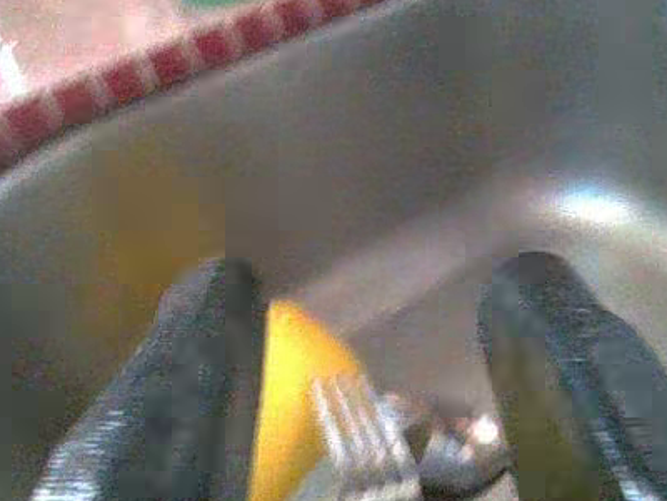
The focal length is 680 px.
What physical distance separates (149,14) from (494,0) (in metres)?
0.150

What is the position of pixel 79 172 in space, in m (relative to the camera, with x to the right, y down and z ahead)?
(-0.095, -0.029, 0.251)

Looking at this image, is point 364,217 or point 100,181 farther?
point 364,217

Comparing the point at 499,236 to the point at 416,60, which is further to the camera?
the point at 499,236

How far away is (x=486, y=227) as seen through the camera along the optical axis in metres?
0.356

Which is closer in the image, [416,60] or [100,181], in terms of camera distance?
[100,181]

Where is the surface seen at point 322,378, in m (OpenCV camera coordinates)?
(-0.004, 0.039, 0.209)

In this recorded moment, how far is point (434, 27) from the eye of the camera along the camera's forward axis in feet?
0.995

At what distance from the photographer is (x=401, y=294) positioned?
342 millimetres

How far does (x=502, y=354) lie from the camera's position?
0.296ft

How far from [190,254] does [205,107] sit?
6.3 centimetres

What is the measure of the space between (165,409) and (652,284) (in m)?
0.307

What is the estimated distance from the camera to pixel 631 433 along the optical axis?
0.062 m

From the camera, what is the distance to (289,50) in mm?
279

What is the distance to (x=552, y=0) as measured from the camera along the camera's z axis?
0.967ft

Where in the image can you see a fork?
[359, 458]

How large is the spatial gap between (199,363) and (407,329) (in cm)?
26.6

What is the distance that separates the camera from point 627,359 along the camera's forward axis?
0.070m
